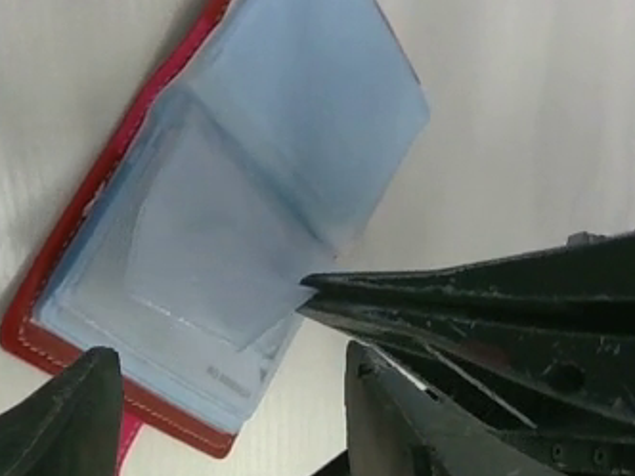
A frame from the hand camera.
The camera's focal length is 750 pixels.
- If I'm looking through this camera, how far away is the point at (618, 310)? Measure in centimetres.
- 18.8 centimetres.
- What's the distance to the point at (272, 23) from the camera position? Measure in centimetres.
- 21.6 centimetres.
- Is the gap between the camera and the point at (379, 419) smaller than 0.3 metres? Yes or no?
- Yes.
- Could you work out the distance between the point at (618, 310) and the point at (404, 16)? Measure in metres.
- 0.139 metres.
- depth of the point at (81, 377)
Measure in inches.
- 4.6 inches.
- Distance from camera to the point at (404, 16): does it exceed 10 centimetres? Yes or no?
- Yes.
